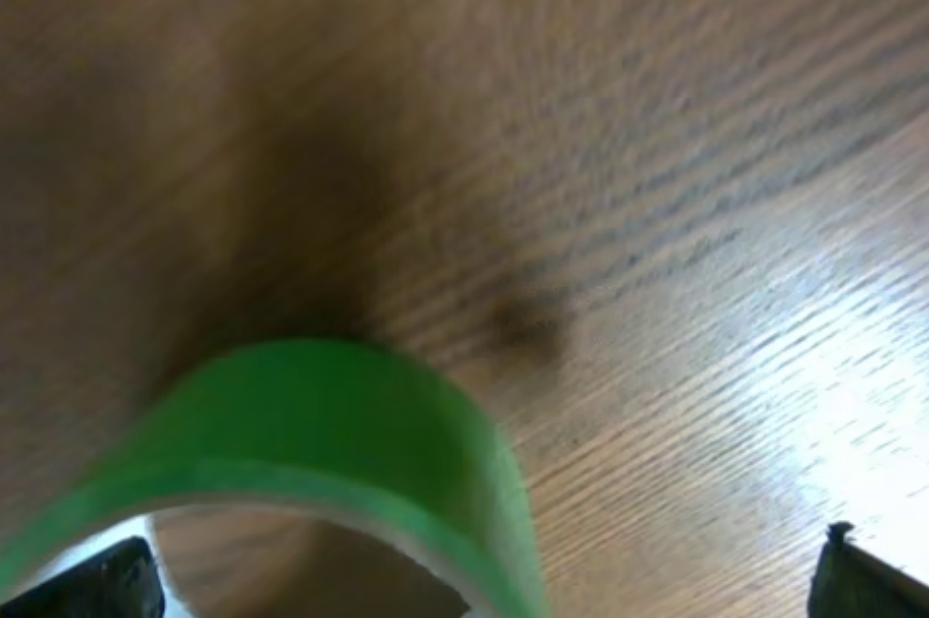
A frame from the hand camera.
**Question:** Is the green tape roll sitting left or right of the fingertips?
**Answer:** Left.

**Question:** To aim straight at the green tape roll, how far up or down in the gripper's own frame should the gripper travel?
**Answer:** Up: 0.02 m.

**Question:** how much further forward from the jaw tips to the green tape roll
**Answer:** 0.01 m.

